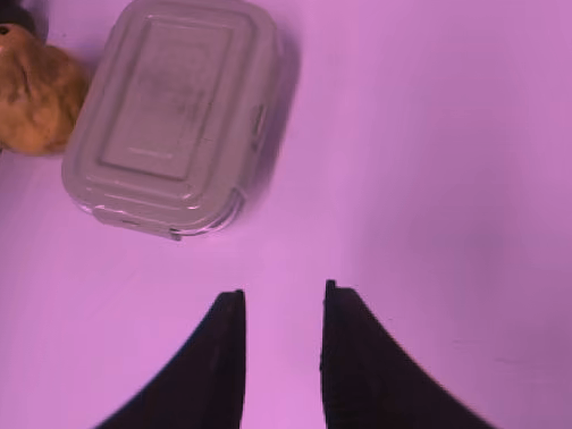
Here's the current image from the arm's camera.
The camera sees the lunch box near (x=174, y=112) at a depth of 30.9 centimeters.
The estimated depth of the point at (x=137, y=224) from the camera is 30.1 centimeters.
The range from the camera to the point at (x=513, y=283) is 30.7 centimeters.
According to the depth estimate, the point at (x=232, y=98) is 30.8 centimeters from the camera.
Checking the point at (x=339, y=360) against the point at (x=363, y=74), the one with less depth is the point at (x=339, y=360).
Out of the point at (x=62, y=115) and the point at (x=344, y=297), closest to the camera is the point at (x=344, y=297).
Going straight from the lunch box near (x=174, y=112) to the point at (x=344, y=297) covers 22.4 centimeters.
